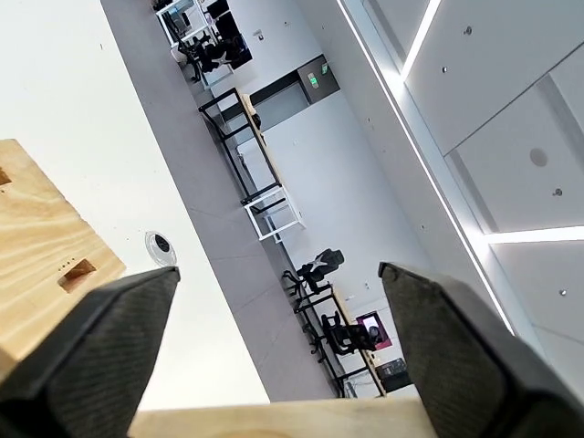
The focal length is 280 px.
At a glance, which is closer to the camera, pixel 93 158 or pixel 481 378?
pixel 481 378

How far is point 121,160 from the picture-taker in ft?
1.161

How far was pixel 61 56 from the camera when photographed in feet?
1.092

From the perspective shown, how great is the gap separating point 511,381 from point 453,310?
1.7 centimetres

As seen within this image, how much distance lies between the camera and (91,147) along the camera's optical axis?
31.4cm

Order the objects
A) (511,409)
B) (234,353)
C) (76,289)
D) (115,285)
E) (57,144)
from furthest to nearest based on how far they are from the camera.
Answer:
1. (234,353)
2. (57,144)
3. (76,289)
4. (115,285)
5. (511,409)

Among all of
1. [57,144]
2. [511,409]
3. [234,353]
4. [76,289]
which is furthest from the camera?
[234,353]

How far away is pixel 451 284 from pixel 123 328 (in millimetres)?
82

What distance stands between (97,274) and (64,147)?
0.553 ft

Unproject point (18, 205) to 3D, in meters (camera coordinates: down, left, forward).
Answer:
(-0.023, 0.158, 0.162)

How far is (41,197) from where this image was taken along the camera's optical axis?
0.592 feet

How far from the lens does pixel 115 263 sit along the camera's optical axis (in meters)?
0.224

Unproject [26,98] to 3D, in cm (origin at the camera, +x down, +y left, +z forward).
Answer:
(-13.9, 24.7, 25.9)

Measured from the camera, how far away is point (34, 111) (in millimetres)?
260

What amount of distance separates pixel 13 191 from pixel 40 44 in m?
0.268

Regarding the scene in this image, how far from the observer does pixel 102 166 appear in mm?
317

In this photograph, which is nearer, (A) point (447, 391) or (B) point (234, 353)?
(A) point (447, 391)

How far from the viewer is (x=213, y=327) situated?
368mm

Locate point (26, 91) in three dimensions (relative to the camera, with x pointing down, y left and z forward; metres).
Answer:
(-0.147, 0.249, 0.261)

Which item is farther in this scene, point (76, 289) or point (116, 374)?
point (76, 289)

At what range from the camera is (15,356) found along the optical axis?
133 mm
